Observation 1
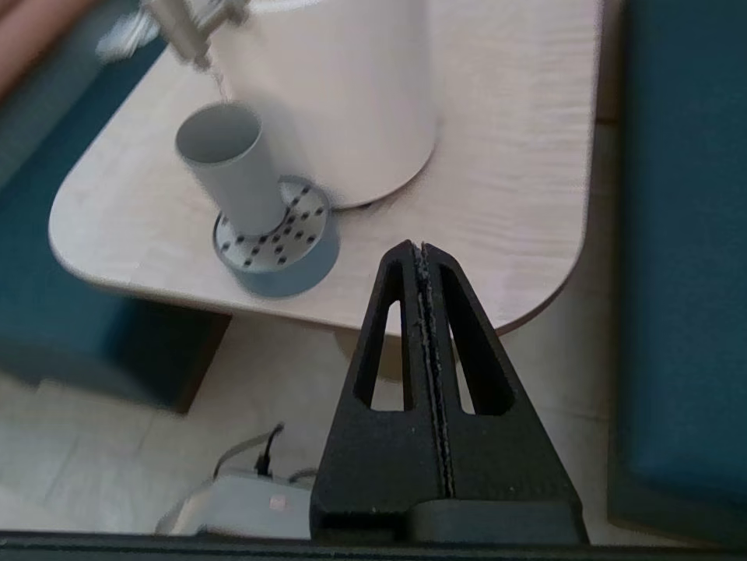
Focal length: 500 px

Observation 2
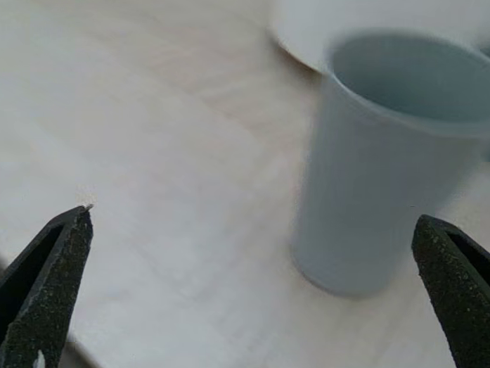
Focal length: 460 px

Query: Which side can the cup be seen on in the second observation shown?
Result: Right.
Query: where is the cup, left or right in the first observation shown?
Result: Left.
